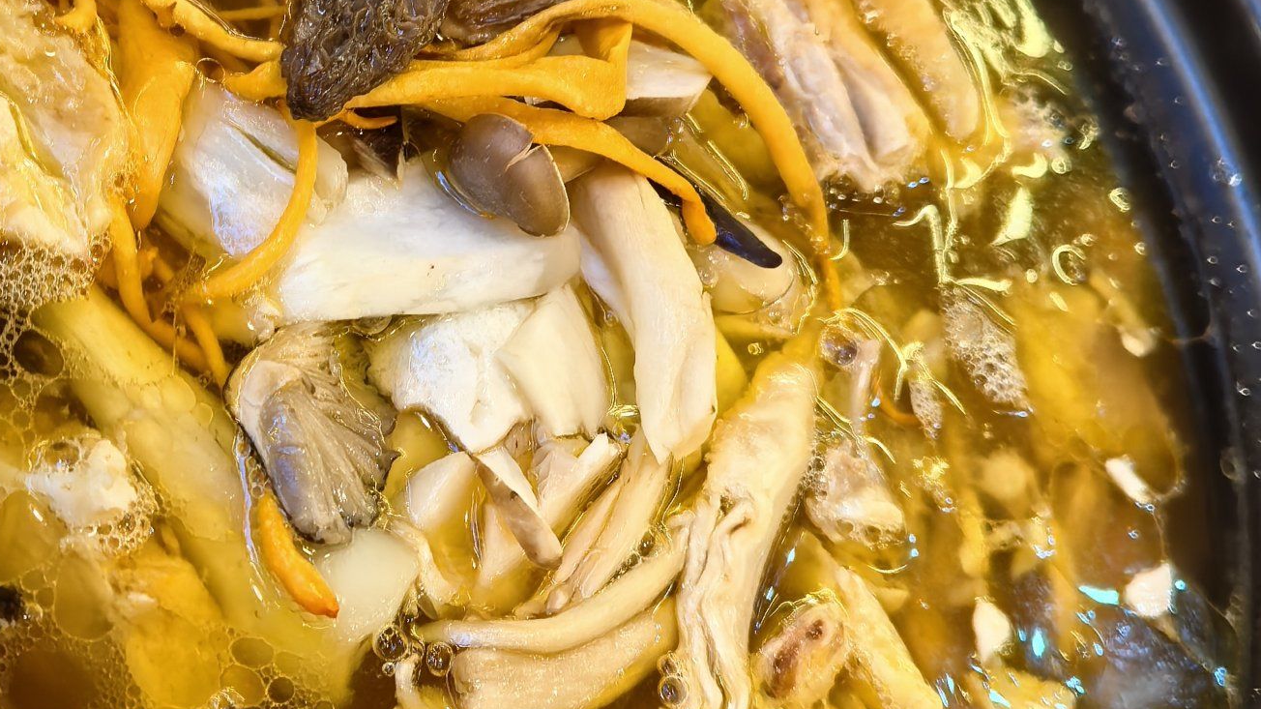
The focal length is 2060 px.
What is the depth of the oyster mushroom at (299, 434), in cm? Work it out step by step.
Edge pixels: (269, 338), (368, 526)
Actual size ≈ 2.4 cm
Size in pixels = sqrt((368 - 269)^2 + (526 - 338)^2) = 212 px
Depth = focal length * actual size / size in pixels = 2060 * 2.4 / 212 = 23.3 cm
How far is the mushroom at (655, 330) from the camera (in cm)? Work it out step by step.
Edge pixels: (597, 165), (700, 448)
Actual size ≈ 4.2 cm
Size in pixels = sqrt((700 - 597)^2 + (448 - 165)^2) = 301 px
Depth = focal length * actual size / size in pixels = 2060 * 4.2 / 301 = 28.7 cm
